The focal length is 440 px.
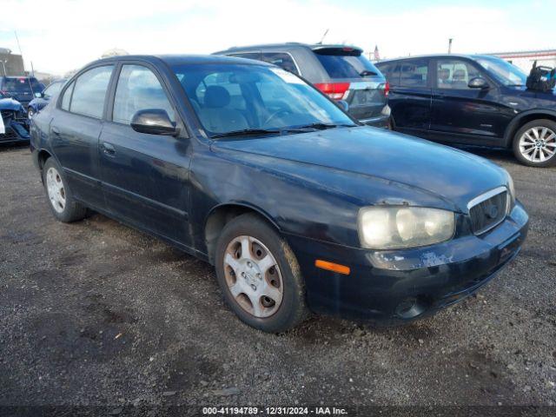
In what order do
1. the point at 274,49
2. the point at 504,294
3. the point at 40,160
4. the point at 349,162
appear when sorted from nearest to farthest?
the point at 349,162
the point at 504,294
the point at 40,160
the point at 274,49

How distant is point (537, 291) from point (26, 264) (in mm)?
3893

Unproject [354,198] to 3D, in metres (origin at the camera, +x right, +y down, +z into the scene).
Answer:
(0.37, -0.05, 2.08)

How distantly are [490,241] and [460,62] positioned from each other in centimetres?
598

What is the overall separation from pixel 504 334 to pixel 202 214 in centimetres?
191

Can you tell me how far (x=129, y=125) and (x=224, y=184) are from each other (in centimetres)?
121

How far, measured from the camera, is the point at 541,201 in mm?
5023

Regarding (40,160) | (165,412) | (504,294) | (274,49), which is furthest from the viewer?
(274,49)

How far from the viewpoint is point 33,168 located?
7.66 metres

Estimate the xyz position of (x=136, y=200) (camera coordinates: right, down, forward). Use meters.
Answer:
(-1.05, -0.06, 3.24)

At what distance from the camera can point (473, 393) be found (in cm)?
207

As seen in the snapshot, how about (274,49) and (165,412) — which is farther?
(274,49)

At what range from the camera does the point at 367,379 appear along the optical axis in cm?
219

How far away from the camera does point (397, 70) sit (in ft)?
26.3

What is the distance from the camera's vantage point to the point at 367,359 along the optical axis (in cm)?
234

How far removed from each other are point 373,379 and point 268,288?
0.72 m

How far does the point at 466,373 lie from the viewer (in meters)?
2.21

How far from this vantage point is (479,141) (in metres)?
7.18

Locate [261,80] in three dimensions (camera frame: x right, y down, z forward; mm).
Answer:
(-133, -1007, 3438)

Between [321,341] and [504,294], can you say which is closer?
[321,341]

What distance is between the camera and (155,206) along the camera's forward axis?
3070 millimetres

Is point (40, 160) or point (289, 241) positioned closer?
point (289, 241)

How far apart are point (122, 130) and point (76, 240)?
1.40 meters
